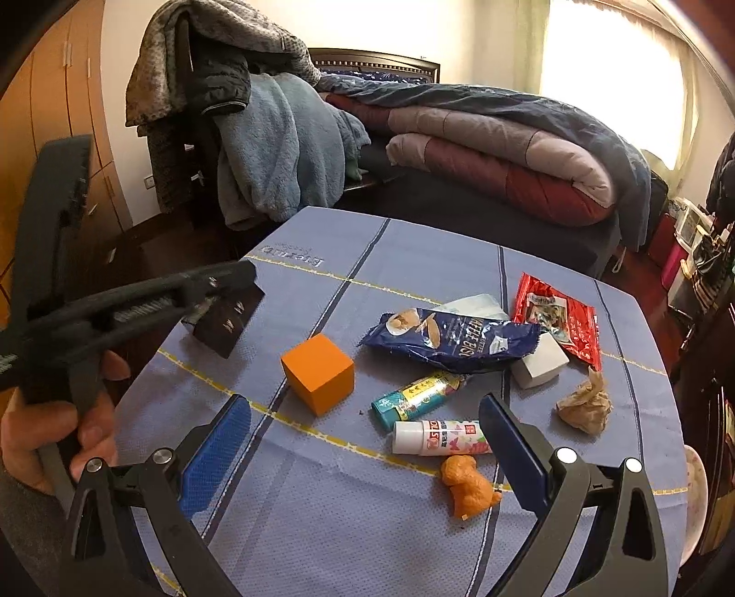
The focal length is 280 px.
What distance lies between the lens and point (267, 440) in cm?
17.1

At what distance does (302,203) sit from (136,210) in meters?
1.709

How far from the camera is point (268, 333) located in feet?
0.779

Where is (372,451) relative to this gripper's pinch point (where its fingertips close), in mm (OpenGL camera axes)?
(5, -52, -40)

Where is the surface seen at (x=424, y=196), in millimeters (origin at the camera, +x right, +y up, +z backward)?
(149, 291, -632)

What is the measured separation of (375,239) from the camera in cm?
35.3

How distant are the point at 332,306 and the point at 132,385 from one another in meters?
0.210

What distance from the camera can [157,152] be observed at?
61.7cm

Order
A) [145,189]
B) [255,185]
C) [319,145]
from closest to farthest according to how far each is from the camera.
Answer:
[255,185]
[319,145]
[145,189]

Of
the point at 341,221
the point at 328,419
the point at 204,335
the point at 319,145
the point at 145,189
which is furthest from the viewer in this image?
the point at 145,189

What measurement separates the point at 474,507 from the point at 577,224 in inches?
19.13

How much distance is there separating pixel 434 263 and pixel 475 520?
0.871ft

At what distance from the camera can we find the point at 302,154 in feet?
1.646

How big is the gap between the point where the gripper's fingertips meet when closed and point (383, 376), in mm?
83

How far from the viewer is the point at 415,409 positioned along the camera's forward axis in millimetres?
181

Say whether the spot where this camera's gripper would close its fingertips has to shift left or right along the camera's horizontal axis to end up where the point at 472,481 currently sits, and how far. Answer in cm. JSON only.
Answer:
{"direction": "right", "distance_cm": 6.2}

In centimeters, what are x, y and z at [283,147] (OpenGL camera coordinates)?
(-15.3, 32.3, -45.3)

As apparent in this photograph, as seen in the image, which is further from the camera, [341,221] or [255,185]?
[255,185]

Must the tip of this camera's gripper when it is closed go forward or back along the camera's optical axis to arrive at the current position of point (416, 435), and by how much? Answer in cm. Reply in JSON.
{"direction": "forward", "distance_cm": 2.6}

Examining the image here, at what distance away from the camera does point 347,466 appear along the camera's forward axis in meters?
0.161

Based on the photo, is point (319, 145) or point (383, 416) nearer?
point (383, 416)

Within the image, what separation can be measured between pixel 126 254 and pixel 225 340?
75.95 inches

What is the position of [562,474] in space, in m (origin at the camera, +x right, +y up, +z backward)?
(0.056, -0.044, -0.055)

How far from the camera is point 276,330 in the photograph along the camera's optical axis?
0.240 meters

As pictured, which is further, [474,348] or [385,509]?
[474,348]

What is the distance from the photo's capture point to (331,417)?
0.186m

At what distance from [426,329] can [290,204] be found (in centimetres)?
40.3
